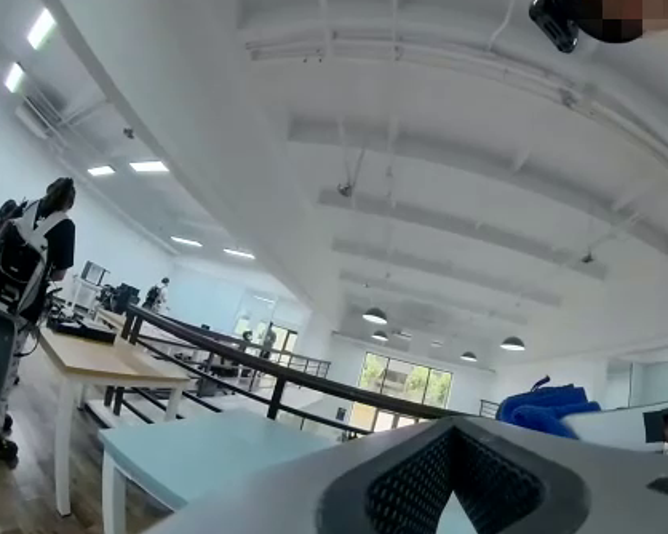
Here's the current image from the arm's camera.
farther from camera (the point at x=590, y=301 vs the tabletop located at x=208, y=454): the point at x=590, y=301
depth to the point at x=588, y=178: 1.76m
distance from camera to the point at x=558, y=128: 1.60m
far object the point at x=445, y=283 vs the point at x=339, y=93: the point at x=445, y=283
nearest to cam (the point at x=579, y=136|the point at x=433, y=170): the point at x=579, y=136
